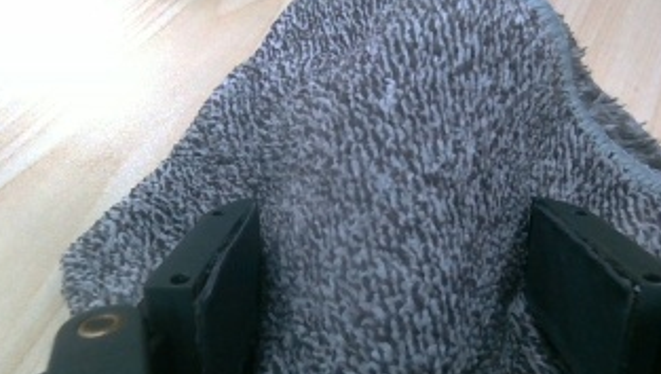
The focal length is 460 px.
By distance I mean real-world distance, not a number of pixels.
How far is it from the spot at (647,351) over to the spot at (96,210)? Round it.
about 13 cm
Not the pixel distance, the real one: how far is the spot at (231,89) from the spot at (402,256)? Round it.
about 7 cm
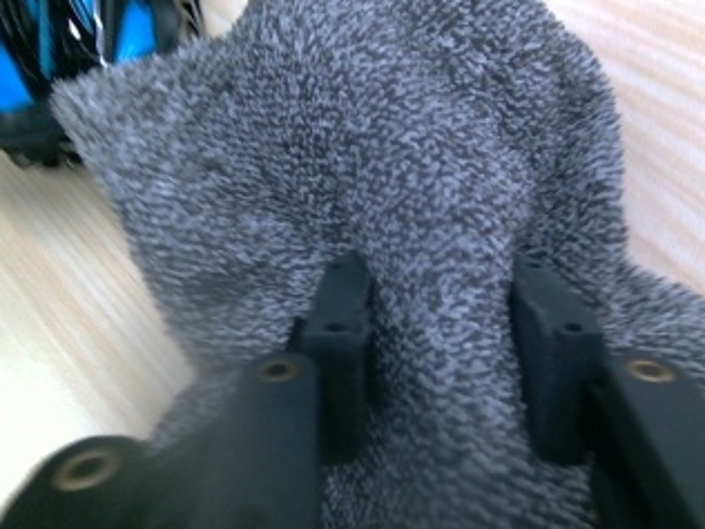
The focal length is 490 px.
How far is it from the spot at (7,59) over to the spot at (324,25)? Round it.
about 10 cm
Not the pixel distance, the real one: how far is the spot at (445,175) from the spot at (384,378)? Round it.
about 4 cm
